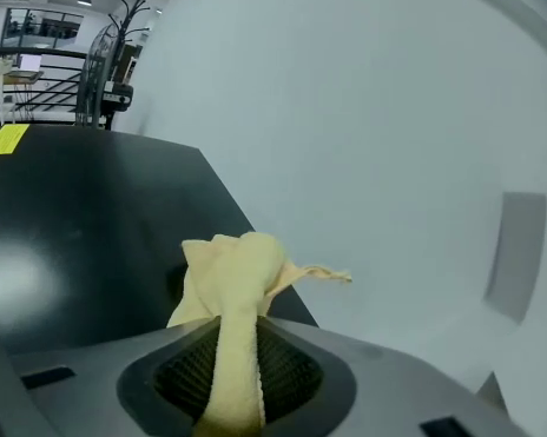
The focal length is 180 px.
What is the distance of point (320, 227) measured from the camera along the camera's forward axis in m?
0.508

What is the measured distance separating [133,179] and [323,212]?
451mm

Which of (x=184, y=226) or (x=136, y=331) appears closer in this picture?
(x=136, y=331)

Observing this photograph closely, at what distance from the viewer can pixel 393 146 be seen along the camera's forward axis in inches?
15.82

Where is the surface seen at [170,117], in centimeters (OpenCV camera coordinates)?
(-55.1, -58.1, 81.9)

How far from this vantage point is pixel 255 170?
0.597m

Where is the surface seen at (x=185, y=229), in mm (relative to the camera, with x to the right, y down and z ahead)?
(-112, 13, 209)

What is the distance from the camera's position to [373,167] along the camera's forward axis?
0.431m

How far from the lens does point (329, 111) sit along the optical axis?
0.465 metres

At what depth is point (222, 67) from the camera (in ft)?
2.040

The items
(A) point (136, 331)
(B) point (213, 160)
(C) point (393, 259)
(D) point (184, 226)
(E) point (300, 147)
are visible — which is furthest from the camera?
(B) point (213, 160)

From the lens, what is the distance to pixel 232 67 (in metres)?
0.597

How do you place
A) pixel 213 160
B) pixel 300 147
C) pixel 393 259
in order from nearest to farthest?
pixel 393 259 → pixel 300 147 → pixel 213 160

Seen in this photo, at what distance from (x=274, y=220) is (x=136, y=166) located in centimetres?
42.4

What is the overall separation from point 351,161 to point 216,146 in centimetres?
50.7

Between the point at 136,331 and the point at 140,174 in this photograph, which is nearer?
the point at 136,331

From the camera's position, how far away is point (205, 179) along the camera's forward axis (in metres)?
0.311

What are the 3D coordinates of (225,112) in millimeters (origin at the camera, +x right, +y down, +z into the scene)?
(-176, -425, 636)

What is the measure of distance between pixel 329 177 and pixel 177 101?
2.906 ft

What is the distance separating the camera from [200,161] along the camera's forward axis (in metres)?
0.343

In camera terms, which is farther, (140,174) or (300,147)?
(300,147)

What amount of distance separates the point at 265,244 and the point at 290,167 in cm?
44.7

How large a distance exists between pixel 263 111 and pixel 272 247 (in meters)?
0.577
